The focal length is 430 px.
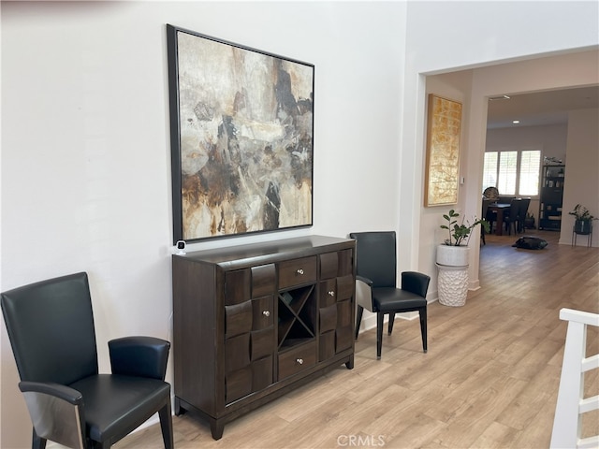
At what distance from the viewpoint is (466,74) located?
17.1ft

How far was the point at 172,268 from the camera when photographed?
250 cm

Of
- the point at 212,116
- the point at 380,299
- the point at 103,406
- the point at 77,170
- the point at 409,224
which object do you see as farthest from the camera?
the point at 409,224

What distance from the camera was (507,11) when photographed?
3457 mm

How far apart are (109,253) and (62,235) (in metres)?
0.26

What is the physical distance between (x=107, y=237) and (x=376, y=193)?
2520 millimetres

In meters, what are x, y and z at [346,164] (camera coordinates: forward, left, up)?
(3.73, -0.41, 0.53)

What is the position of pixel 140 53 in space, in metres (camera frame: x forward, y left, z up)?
(2.32, 0.86, 0.93)

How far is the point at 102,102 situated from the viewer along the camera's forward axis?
86.5 inches

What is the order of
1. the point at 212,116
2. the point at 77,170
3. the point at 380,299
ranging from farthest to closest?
the point at 380,299 → the point at 212,116 → the point at 77,170

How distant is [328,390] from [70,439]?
1651 mm

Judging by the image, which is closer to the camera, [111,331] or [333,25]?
[111,331]

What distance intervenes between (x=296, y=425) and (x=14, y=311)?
1.58 m

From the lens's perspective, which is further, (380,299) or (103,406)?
(380,299)

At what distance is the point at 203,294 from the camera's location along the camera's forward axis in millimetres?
2305

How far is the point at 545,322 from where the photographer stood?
4277 mm

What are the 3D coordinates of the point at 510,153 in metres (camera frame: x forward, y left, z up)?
(12.16, -6.01, 2.01)

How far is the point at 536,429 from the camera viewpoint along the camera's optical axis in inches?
96.0

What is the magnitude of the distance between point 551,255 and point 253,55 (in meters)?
7.28

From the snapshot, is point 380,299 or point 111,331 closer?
point 111,331

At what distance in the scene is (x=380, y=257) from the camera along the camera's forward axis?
3.75m

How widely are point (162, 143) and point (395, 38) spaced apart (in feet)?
8.75

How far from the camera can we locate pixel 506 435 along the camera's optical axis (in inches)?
94.0
